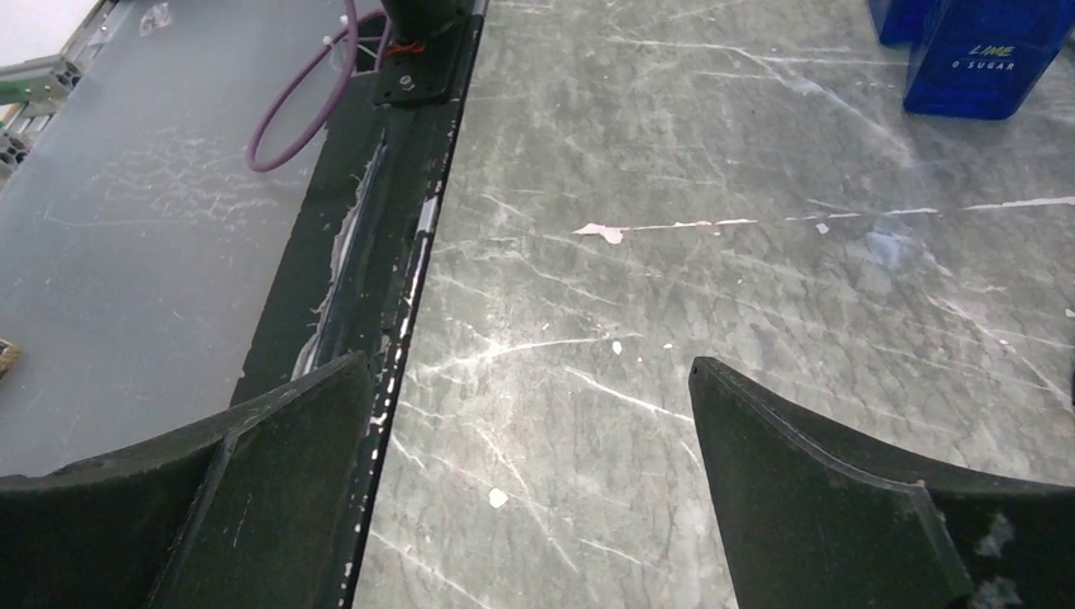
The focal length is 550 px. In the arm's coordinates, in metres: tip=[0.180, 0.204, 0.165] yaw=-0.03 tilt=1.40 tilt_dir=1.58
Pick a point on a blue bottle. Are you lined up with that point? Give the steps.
Blue bottle: pixel (990, 43)
Where the gripper would land if lowered vertically: (606, 489)
Error right in the picture ~ 0.229 m
Error up in the picture ~ 0.212 m
Picture right, in the arm's axes = (cos(yaw), sin(yaw)) = (cos(-0.03), sin(-0.03)) = (1.000, -0.030)
Picture up, in the arm's axes = (-sin(yaw), cos(yaw)) = (0.030, 1.000)
Move = error right * picture right + error up * picture up = 0.229 * (1.000, -0.030) + 0.212 * (0.030, 1.000) = (0.235, 0.205) m
Goal = tip + move = (0.180, 0.204) + (0.235, 0.205) = (0.415, 0.409) m
Length of the move = sqrt(0.235**2 + 0.205**2) = 0.312 m
Lined up (within 0.02 m)? 0.312 >= 0.02, so no
